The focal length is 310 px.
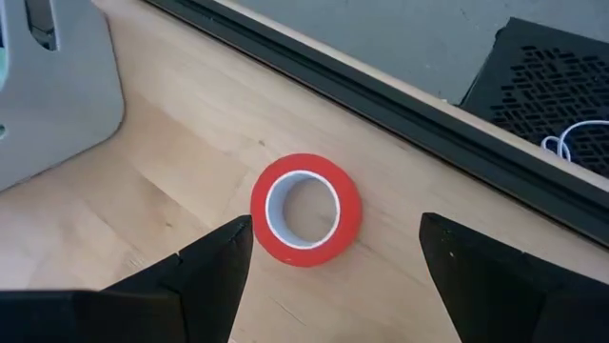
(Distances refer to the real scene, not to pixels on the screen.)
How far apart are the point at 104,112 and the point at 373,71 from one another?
189mm

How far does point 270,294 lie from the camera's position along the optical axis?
188mm

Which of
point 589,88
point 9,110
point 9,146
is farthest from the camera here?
point 589,88

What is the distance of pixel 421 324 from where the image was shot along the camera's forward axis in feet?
0.536

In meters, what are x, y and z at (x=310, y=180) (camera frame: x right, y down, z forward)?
(0.003, 0.004, 0.190)

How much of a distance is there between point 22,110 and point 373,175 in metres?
0.209

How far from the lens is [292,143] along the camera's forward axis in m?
0.196

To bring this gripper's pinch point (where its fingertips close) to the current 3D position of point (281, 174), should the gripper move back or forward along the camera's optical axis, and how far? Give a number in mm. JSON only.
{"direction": "forward", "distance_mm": 60}

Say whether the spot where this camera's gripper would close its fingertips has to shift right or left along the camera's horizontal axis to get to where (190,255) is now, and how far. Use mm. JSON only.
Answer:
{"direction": "left", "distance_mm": 38}

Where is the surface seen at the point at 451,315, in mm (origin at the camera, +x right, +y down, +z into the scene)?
(42, 41, 88)

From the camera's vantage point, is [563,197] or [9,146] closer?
[563,197]

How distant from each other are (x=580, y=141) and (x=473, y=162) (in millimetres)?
356

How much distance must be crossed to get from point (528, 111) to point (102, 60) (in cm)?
48.6

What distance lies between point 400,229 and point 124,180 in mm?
201

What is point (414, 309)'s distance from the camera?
0.542ft

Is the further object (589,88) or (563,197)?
(589,88)

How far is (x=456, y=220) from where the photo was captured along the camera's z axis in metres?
0.165

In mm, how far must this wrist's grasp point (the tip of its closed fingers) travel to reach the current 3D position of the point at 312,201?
79

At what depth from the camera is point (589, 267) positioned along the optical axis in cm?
14.6

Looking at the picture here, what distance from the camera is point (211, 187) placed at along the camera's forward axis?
209mm

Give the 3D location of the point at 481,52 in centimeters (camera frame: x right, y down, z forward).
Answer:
(29.2, -20.1, 50.6)

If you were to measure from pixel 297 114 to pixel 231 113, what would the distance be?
0.157 ft

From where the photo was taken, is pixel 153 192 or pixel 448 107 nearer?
pixel 448 107

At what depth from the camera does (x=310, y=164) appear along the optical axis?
0.542ft

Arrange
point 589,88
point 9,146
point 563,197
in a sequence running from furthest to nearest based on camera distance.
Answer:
point 589,88, point 9,146, point 563,197

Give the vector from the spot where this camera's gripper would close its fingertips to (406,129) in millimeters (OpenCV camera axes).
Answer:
(44, -43, 56)

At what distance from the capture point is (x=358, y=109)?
17.5 cm
